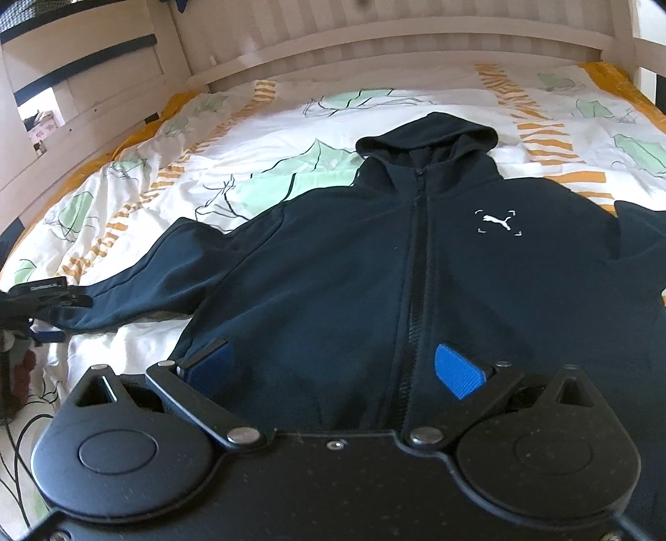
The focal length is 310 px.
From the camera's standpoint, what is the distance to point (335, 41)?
3.002ft

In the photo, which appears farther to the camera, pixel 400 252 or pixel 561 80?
pixel 561 80

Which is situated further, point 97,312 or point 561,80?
point 561,80

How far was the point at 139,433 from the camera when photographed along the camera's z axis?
1.93 inches

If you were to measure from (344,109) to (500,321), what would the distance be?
2.195 feet

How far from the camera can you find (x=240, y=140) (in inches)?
28.32

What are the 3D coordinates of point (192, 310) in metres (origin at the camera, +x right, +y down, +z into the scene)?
(-0.144, 0.037, 0.282)

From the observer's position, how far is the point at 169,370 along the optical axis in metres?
0.086

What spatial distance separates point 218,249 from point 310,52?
42.11 inches

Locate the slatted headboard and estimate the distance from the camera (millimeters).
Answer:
(374,33), 857 millimeters

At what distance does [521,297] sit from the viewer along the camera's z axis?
8.26 inches

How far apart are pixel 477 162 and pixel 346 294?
0.822ft

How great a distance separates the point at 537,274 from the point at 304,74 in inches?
45.87

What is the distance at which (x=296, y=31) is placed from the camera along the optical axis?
93.6 centimetres

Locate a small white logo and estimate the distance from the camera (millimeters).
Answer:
(498,221), 280 millimeters

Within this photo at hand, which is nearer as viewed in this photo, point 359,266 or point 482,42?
point 359,266

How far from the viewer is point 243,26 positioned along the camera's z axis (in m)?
0.942

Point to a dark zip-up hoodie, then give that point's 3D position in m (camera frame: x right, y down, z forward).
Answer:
(416,271), at (0.066, -0.002, 0.256)

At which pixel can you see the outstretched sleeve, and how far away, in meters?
(166, 274), 0.302 meters

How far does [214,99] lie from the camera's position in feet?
3.440

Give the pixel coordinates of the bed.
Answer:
[249,137]

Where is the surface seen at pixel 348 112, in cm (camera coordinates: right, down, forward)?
(2.3, -36.3, 63.3)
